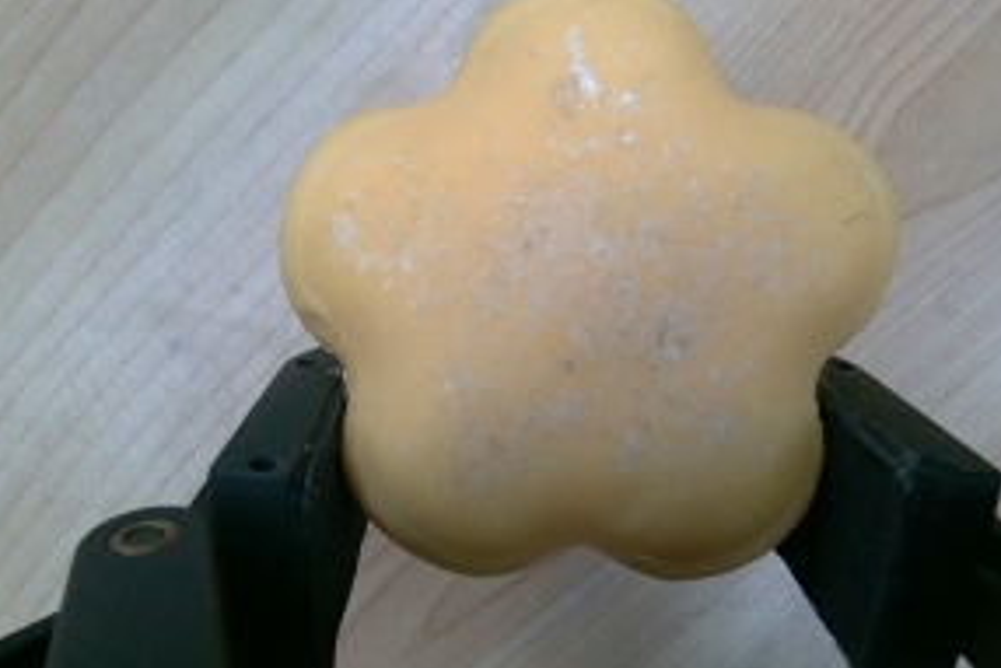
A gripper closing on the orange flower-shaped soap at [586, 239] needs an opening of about 6 cm.
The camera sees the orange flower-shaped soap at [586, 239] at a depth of 7 cm.
